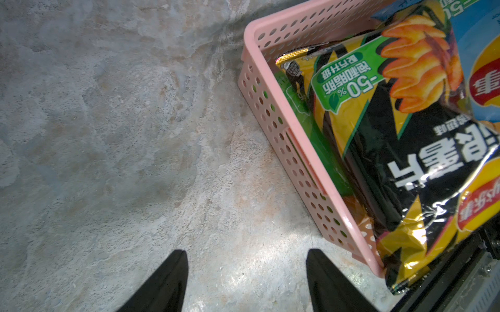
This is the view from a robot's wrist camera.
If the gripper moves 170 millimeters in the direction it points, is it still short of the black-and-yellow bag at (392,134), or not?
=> no
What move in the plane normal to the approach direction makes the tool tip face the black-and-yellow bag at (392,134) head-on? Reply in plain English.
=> Needs 121 millimeters to the right and 39 millimeters up to point at the black-and-yellow bag at (392,134).
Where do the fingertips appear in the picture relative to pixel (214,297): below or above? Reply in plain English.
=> In the picture, the fingertips are above pixel (214,297).
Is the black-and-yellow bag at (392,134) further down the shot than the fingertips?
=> No.
